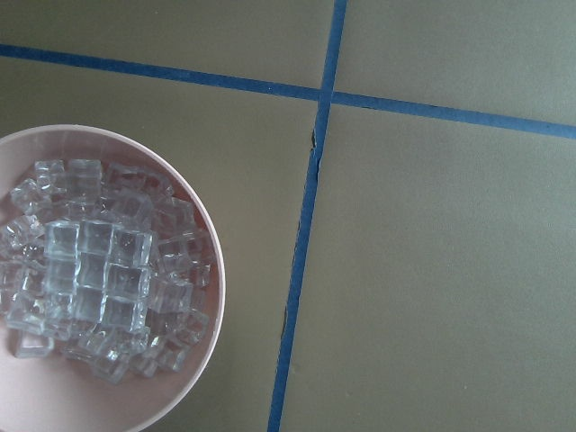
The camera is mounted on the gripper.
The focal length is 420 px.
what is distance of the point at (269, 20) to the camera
Roughly 34.9 centimetres.
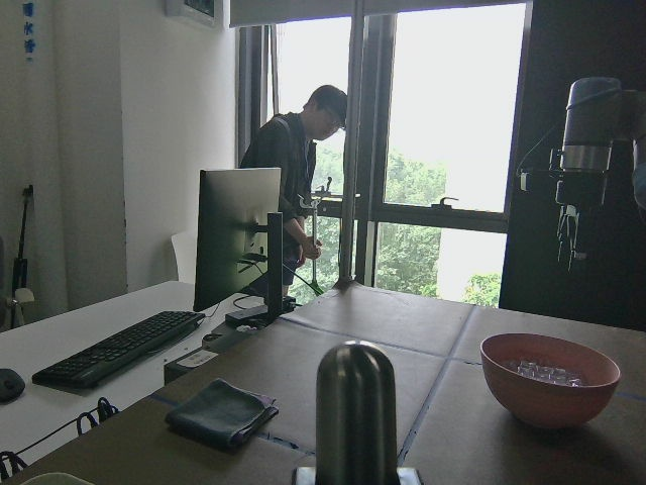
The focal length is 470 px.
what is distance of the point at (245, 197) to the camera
Roughly 120.2 centimetres.
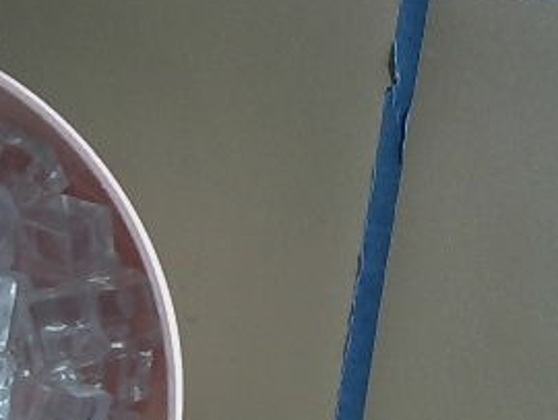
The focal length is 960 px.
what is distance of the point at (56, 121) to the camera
Roughly 26.8 centimetres.
